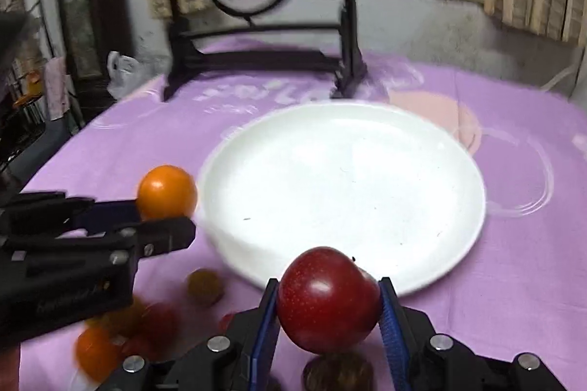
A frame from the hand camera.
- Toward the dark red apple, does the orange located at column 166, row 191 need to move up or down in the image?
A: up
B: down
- B: down
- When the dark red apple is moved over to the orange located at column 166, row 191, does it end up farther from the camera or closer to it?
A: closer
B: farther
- B: farther
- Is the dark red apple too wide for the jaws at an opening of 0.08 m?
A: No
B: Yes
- A: No
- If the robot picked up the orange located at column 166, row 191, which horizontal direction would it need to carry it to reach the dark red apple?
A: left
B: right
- B: right
